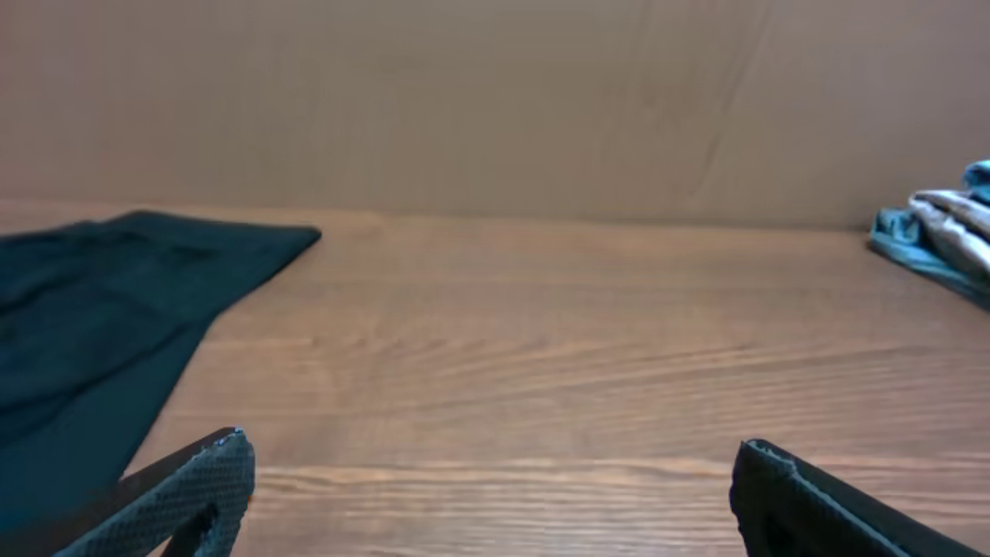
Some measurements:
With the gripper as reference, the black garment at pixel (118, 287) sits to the left.
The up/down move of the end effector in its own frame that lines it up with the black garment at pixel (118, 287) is 11 cm down.
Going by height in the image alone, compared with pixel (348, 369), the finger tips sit lower.
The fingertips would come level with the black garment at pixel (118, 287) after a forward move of 29 cm.
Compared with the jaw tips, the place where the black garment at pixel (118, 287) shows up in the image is higher.
